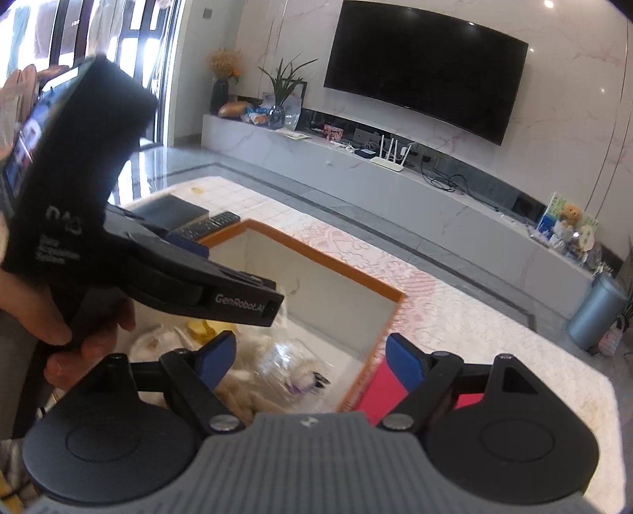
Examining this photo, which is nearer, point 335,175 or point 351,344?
point 351,344

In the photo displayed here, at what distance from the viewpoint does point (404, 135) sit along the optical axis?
1.663 metres

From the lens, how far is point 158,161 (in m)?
2.009

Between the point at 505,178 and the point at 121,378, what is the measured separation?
189.1 cm

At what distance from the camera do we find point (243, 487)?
1.56 inches

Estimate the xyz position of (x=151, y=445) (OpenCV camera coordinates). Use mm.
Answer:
(-31, 35, 44)

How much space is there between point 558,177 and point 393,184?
3.416 ft

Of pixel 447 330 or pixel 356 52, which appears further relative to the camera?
pixel 356 52

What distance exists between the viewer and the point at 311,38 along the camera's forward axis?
166.0 centimetres

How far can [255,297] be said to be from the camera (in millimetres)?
132

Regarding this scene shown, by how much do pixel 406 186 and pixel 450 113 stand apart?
51.8 centimetres

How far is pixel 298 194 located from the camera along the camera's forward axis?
1786 millimetres

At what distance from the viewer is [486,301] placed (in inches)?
48.73

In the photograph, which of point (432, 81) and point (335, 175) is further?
point (335, 175)

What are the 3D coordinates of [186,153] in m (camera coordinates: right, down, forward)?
(-1.038, -0.956, 2.194)

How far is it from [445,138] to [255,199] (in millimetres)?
1412

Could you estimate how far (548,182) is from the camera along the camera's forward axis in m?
1.261
